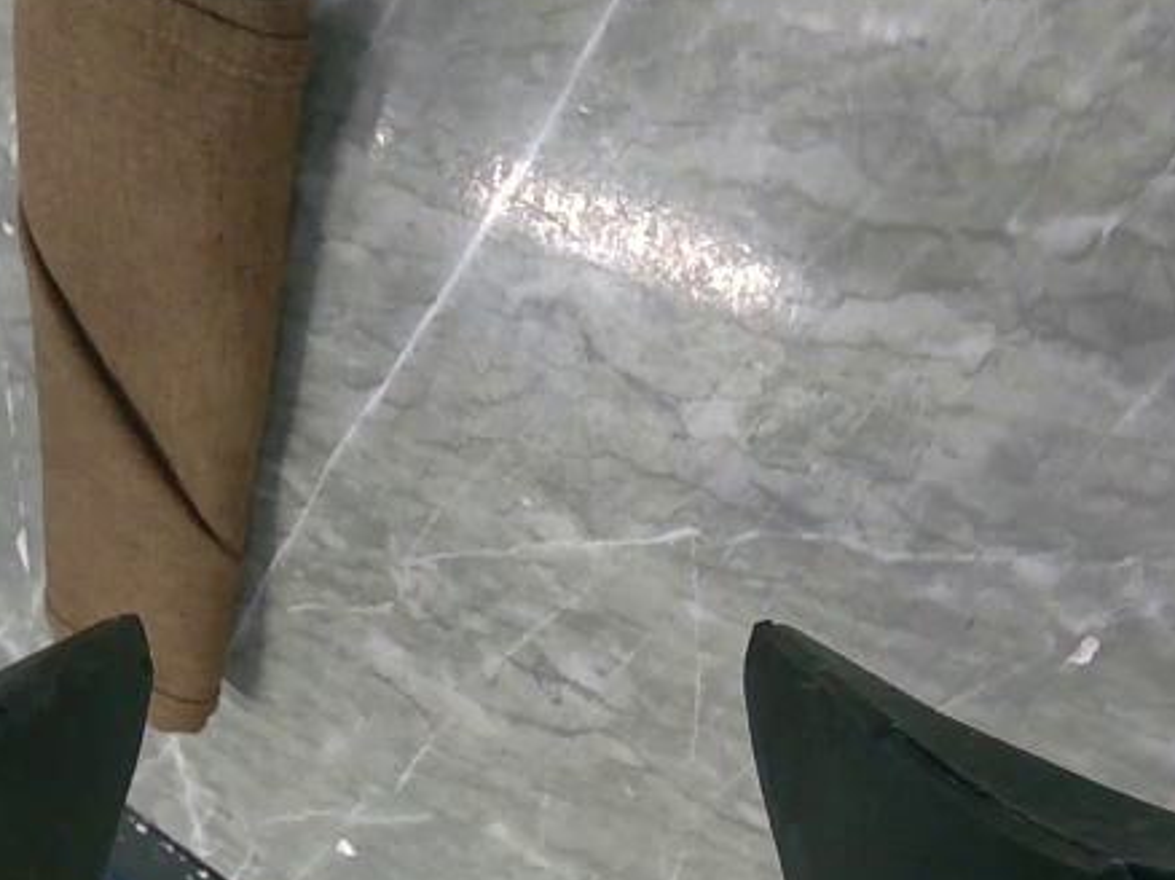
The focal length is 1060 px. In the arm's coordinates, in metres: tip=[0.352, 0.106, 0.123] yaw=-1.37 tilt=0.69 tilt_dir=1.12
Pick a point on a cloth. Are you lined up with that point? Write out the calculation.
Cloth: pixel (164, 33)
Going straight down, the gripper lands at: (733, 408)
Error right in the picture ≈ -0.125 m
Error up in the picture ≈ 0.073 m
Picture right, in the arm's axes = (cos(yaw), sin(yaw)) = (cos(-1.37), sin(-1.37)) = (0.199, -0.980)
Picture up, in the arm's axes = (-sin(yaw), cos(yaw)) = (0.980, 0.199)
Move = error right × picture right + error up × picture up = -0.125 × (0.199, -0.980) + 0.073 × (0.980, 0.199) = (0.047, 0.137) m
Target = tip + move = (0.352, 0.106) + (0.047, 0.137) = (0.399, 0.243) m
Distance to move = √(0.047² + 0.137²) = 0.145 m
Lined up (within 0.02 m)? 0.145 ≥ 0.02, so no
